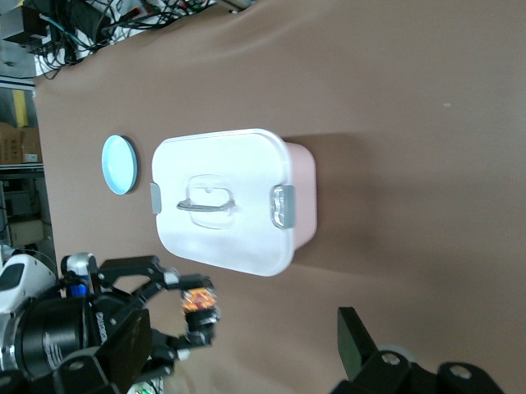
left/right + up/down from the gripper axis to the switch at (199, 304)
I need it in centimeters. 5.9 left; 7.7 down
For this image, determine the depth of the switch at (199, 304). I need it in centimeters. 34.6
